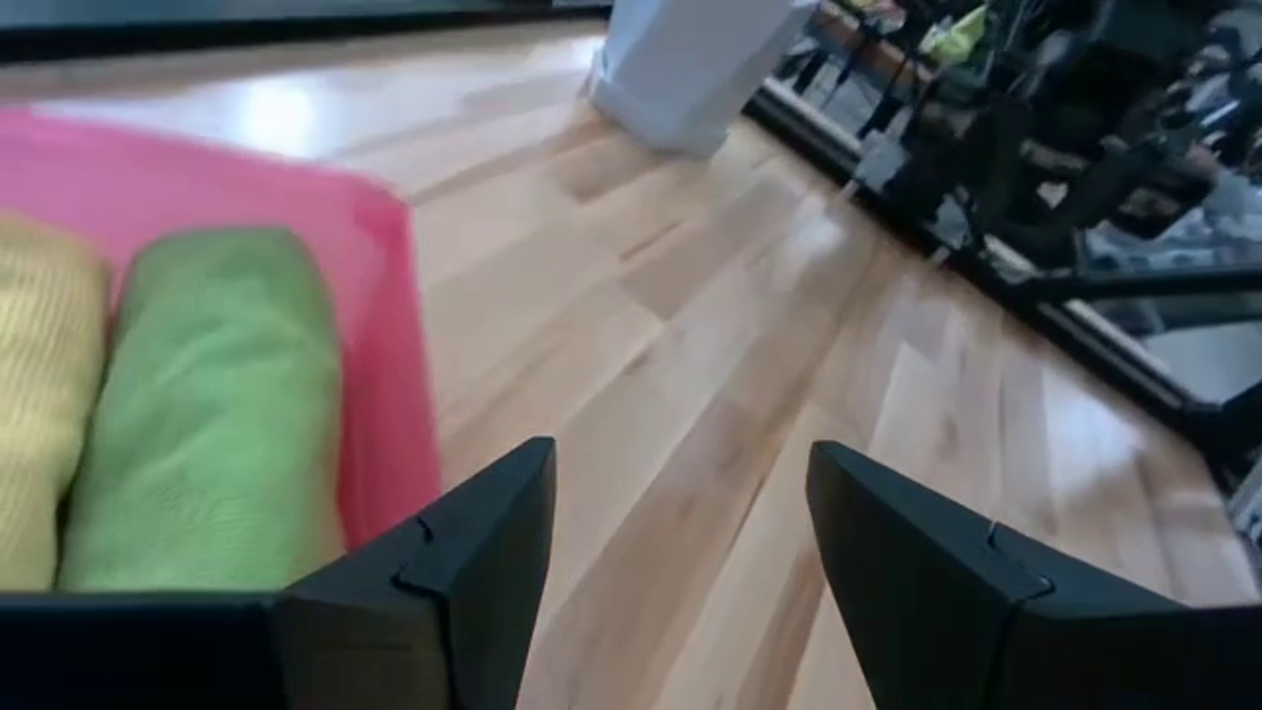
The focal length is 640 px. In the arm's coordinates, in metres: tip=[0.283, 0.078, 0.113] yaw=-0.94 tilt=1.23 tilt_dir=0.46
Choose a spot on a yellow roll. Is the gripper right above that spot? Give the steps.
Yellow roll: at (40, 395)
Spot straight below the gripper: below the picture
Gap right in the picture ≈ -0.132 m
Gap up in the picture ≈ 0.040 m
Picture right, in the arm's axes = (cos(yaw), sin(yaw)) = (cos(-0.94), sin(-0.94)) = (0.590, -0.808)
Picture up, in the arm's axes = (-sin(yaw), cos(yaw)) = (0.808, 0.590)
Move = gap right × picture right + gap up × picture up = -0.132 × (0.590, -0.808) + 0.040 × (0.808, 0.590) = (-0.046, 0.130) m
New position = tip + move = (0.283, 0.078) + (-0.046, 0.130) = (0.237, 0.208) m
Length of the move = √((-0.046)² + 0.130²) = 0.138 m
Lined up (within 0.02 m)? 0.138 ≥ 0.02, so no
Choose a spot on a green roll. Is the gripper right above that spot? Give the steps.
Green roll: at (217, 395)
Spot straight below the gripper: below the picture
Gap right in the picture ≈ -0.098 m
Gap up in the picture ≈ 0.053 m
Picture right, in the arm's axes = (cos(yaw), sin(yaw)) = (cos(-0.94), sin(-0.94)) = (0.590, -0.808)
Picture up, in the arm's axes = (-sin(yaw), cos(yaw)) = (0.808, 0.590)
Move = gap right × picture right + gap up × picture up = -0.098 × (0.590, -0.808) + 0.053 × (0.808, 0.590) = (-0.015, 0.110) m
New position = tip + move = (0.283, 0.078) + (-0.015, 0.110) = (0.268, 0.188) m
Length of the move = √((-0.015)² + 0.110²) = 0.111 m
Lined up (within 0.02 m)? 0.111 ≥ 0.02, so no
